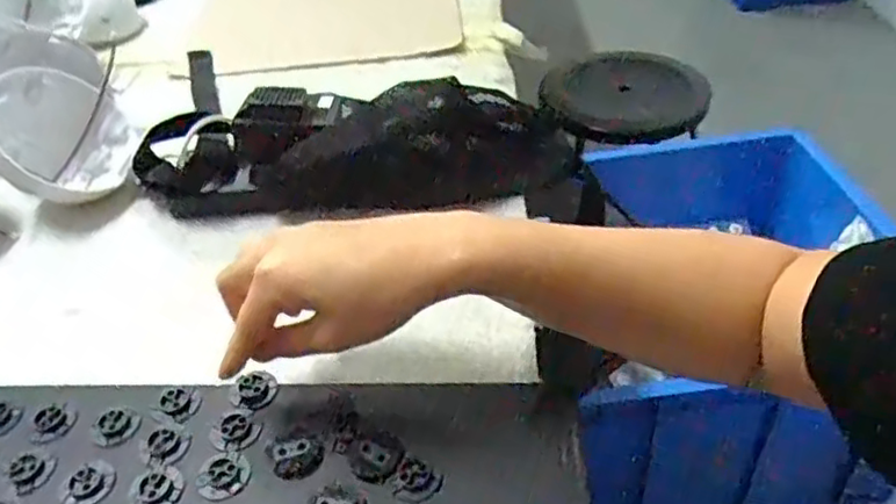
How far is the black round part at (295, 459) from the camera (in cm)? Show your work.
Endpoints: (265, 451), (324, 451)
Real size ≈ 3.2 cm
Size in pixels = 324 - 265 = 59 px
Focal length ≈ 720 px
Distance = focal length × real size / size in pixels = 720 × 3.2 / 59 = 39.1 cm
